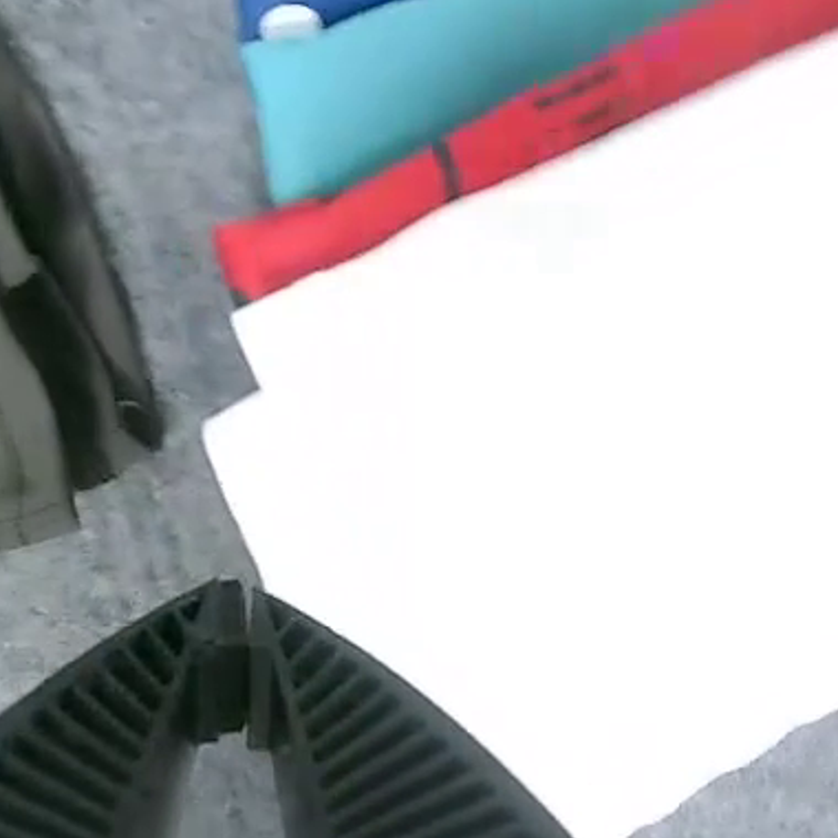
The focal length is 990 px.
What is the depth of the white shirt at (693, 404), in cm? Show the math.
Actual span ≈ 12.5 cm
Edges: (576, 153), (835, 709)
Span in pixels = √((835 − 576)² + (709 − 153)²) = 613 px
Distance from the camera = focal length × actual span / span in pixels = 990 × 12.5 / 613 = 20.2 cm
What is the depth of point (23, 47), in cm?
22.4
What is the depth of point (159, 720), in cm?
10.7
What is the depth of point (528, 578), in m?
0.189
